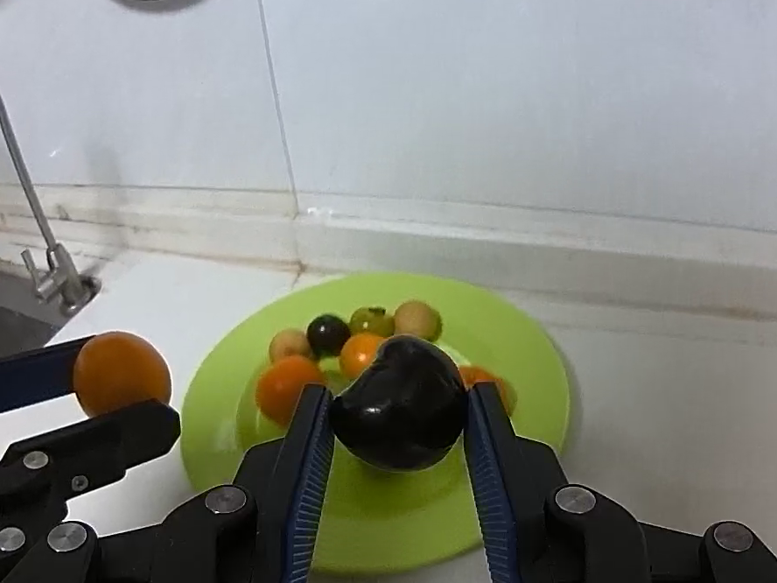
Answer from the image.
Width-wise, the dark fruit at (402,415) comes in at 3.0 cm.
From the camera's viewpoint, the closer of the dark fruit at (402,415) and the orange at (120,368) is the dark fruit.
